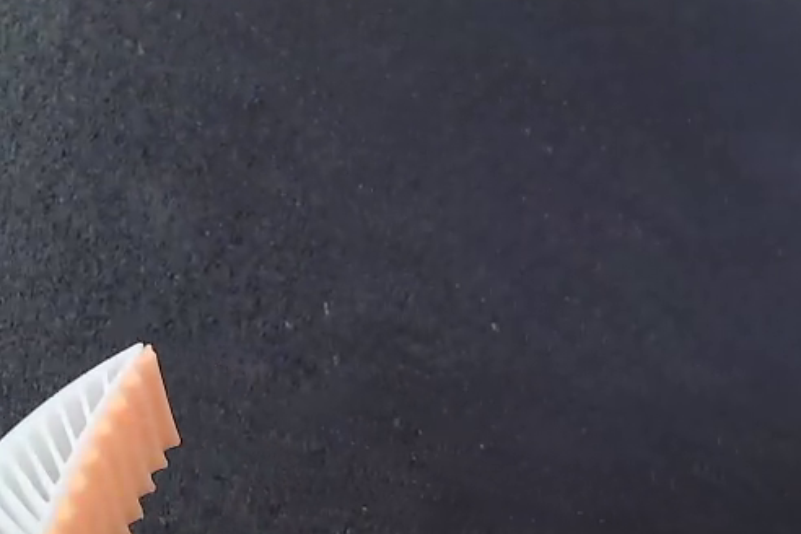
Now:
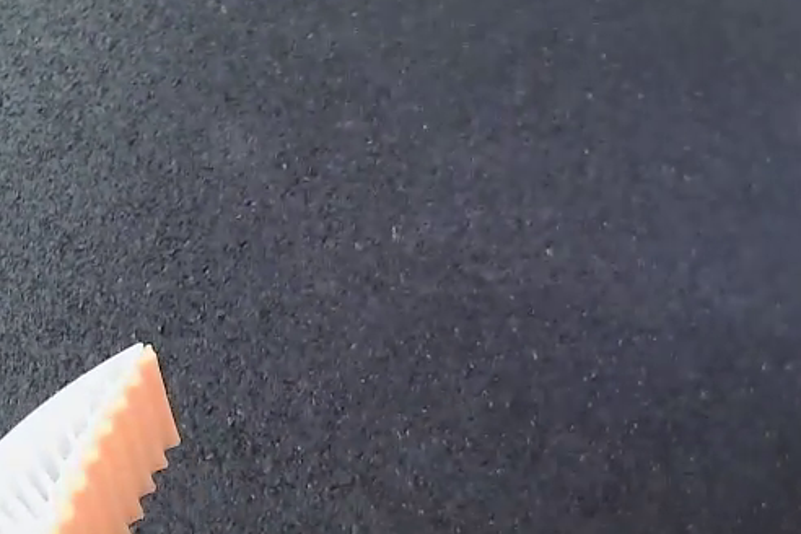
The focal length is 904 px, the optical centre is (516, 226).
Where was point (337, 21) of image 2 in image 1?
[264, 62]
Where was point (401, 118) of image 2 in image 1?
[333, 174]
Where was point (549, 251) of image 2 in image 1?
[496, 326]
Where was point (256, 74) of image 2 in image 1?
[177, 125]
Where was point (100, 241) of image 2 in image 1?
[19, 320]
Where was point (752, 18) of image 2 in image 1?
[715, 45]
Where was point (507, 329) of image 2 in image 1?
[450, 415]
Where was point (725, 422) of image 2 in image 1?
[683, 505]
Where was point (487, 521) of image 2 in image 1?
out of view
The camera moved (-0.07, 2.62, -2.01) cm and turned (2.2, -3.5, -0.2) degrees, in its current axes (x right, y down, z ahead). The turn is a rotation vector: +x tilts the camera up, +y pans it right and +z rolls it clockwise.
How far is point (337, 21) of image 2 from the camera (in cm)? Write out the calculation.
Match in image 1: (264, 62)
Lens distortion: too large to triangulate
Estimated depth ≈ 26.9 cm
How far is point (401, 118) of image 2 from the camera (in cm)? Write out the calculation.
Match in image 1: (333, 174)
Lens distortion: small
With the camera's turn undone = (333, 174) rotated by (-2.2, 3.5, 0.2) degrees = (390, 209)
Shift in y = 209 - 118 = 91 px
Pixels from centre = 209 - 226 = -17 px
Depth = (focal length · move down - pixels from centre · move ahead) / shift = (904 · 2.62 - (-17) · (-2.01)) / 91 = (2368.48 - 34.17) / 91 = 2334.31 / 91 = 25.7 cm
